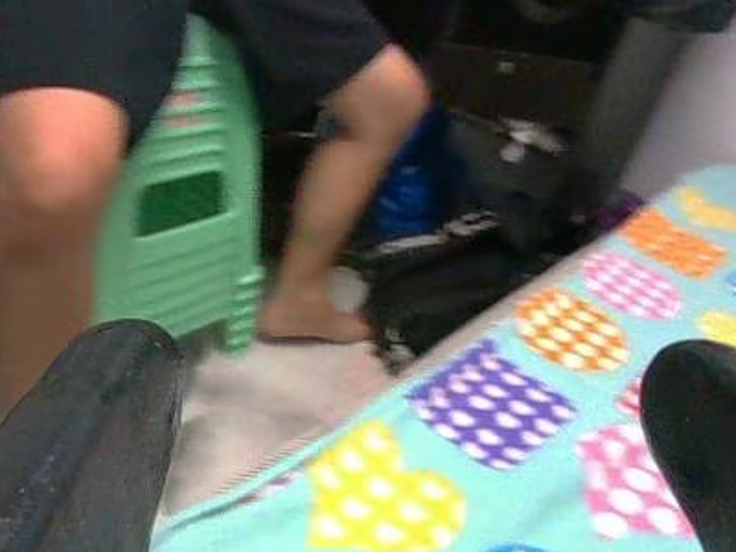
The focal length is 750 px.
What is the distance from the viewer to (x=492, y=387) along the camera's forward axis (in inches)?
26.38

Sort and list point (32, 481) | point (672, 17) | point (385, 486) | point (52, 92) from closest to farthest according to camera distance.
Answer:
point (32, 481) → point (385, 486) → point (52, 92) → point (672, 17)

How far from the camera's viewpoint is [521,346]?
28.96 inches

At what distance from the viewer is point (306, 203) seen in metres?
1.145

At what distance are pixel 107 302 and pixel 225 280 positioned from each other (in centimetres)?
20.2

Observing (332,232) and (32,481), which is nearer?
(32,481)

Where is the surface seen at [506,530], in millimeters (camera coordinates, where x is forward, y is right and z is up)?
(537, 101, -187)

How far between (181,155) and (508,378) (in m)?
0.523

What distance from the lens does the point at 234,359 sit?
1.207 meters

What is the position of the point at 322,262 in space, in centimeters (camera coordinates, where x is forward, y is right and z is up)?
(118.8, -7.2, 2.0)

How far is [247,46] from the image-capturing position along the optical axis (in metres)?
0.954

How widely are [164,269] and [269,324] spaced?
0.846 ft

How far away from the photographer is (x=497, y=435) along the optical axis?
62.1 cm

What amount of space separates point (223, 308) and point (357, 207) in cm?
25.8

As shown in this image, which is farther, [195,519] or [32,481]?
[195,519]

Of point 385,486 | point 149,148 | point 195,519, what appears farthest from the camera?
point 149,148

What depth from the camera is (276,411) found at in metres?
1.140

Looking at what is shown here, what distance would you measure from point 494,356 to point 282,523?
294mm

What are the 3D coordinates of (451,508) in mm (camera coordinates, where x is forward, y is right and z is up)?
(543, 61, -172)

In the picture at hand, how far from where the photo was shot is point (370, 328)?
1300mm

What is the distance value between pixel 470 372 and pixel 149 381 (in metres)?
0.610

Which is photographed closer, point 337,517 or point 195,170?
point 337,517

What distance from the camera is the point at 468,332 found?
0.747 meters
